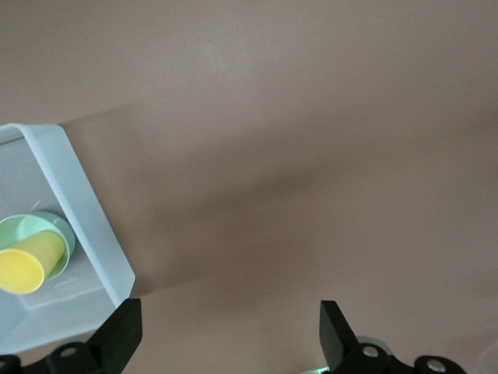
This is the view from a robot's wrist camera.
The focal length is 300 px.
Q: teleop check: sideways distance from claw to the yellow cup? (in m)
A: 0.311 metres to the left.
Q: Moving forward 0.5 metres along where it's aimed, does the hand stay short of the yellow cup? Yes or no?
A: No.
